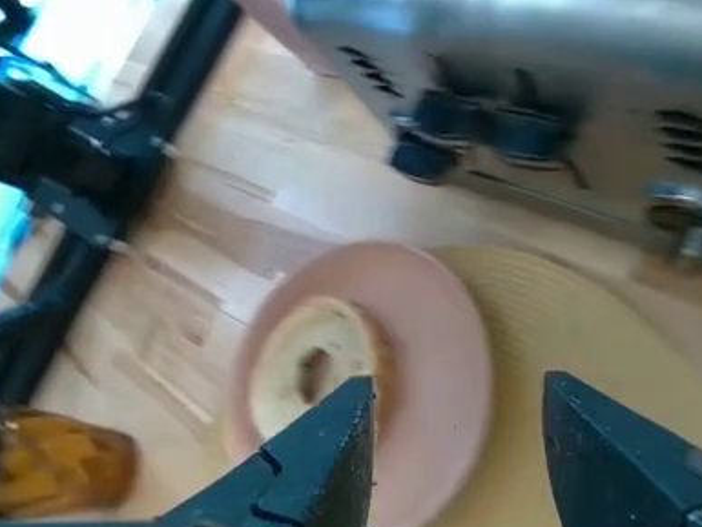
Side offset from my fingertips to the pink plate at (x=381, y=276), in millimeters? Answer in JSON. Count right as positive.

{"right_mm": -26}

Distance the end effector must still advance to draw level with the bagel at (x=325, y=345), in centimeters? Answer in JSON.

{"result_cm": 26.1}

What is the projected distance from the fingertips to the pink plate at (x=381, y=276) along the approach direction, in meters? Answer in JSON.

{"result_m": 0.282}

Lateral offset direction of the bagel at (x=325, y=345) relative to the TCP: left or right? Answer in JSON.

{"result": "left"}

